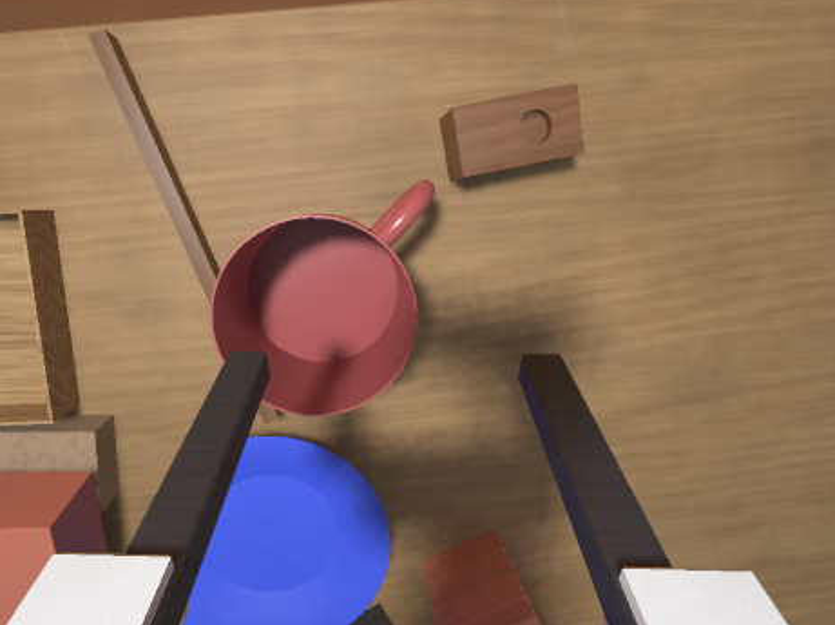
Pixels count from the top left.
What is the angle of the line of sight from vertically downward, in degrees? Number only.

15

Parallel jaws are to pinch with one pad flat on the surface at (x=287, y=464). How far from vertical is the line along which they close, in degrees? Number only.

25

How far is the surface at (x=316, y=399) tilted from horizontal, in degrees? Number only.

90

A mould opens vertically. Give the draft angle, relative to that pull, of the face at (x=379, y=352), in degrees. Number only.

1

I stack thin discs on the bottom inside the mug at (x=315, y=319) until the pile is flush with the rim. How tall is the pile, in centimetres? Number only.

7

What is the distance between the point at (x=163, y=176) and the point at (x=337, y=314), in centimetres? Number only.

12

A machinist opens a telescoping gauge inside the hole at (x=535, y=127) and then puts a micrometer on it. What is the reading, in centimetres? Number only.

2

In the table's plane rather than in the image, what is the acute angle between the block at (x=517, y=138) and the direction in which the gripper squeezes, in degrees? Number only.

11

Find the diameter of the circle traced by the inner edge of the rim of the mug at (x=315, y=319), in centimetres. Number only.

9

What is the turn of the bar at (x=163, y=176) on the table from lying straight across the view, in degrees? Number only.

71

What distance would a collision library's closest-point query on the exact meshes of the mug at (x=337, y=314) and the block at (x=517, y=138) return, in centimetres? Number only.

2

